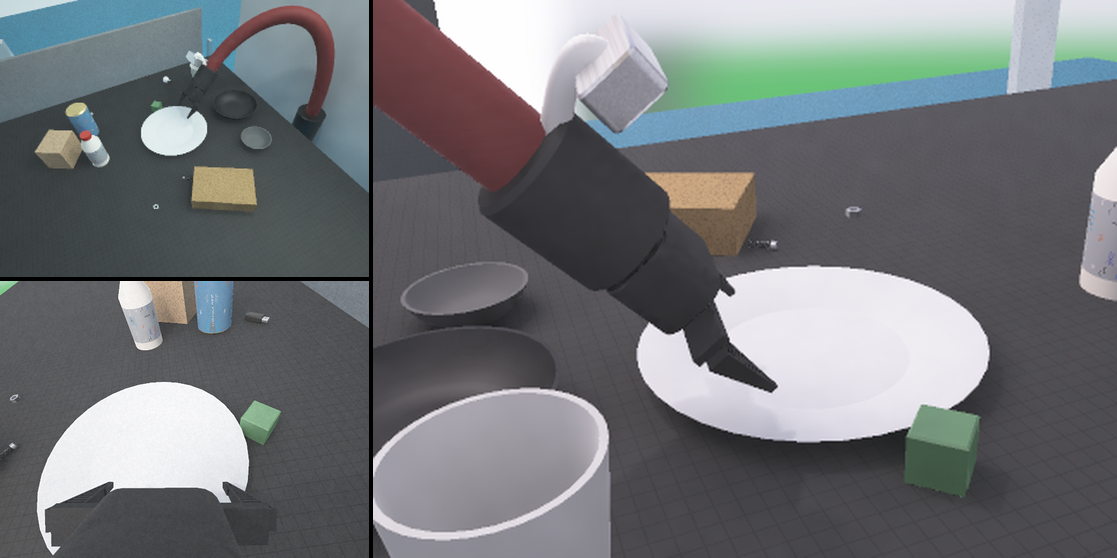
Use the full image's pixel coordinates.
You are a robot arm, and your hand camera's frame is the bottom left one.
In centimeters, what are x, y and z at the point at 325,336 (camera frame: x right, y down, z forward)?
(23.3, -13.8, 31.8)

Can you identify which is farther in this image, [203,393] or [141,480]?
[203,393]

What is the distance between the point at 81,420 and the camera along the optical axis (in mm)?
257

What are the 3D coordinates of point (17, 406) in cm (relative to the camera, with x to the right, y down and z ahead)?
(-28.1, -2.3, 32.1)

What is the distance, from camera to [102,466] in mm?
223

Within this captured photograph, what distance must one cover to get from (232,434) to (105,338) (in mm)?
366

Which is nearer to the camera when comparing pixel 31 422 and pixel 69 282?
pixel 31 422

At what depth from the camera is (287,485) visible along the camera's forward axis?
186mm

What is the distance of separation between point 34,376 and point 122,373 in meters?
0.183

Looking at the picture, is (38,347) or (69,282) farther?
(69,282)

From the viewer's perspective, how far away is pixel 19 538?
19.1 centimetres

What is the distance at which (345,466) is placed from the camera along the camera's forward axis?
18.9cm

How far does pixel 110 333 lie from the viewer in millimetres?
435

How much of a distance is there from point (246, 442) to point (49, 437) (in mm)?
266

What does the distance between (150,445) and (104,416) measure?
0.273ft

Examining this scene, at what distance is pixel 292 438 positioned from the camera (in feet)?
0.706

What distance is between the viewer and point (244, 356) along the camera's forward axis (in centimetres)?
31.6

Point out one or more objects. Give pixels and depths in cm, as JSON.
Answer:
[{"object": "box", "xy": [173, 300], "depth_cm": 38.2}, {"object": "bottle", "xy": [140, 314], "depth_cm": 31.8}, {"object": "can", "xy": [214, 305], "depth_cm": 32.6}, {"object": "nut", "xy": [15, 398], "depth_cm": 32.3}, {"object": "bolt", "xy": [8, 450], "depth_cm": 25.6}, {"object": "cube", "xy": [259, 422], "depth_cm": 19.8}]
